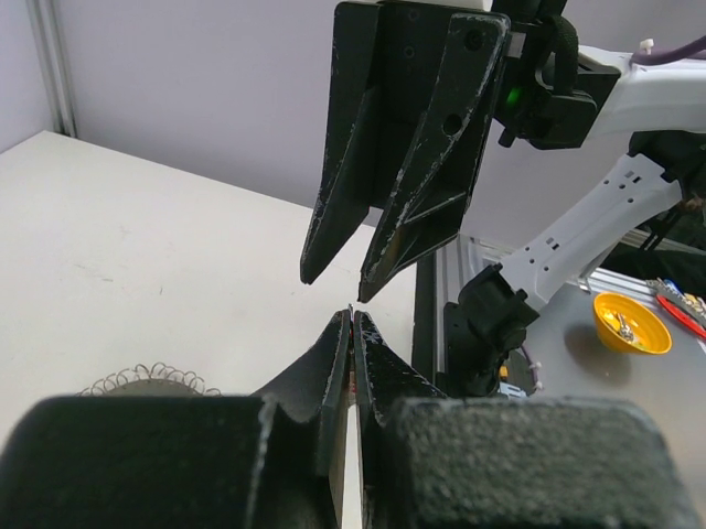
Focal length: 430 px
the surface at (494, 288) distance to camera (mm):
521
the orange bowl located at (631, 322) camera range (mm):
731
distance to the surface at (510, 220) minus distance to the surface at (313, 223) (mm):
648
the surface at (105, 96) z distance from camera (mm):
776
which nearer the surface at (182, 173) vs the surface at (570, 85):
surface at (570, 85)
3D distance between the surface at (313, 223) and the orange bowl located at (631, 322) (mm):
742
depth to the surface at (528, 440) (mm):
31
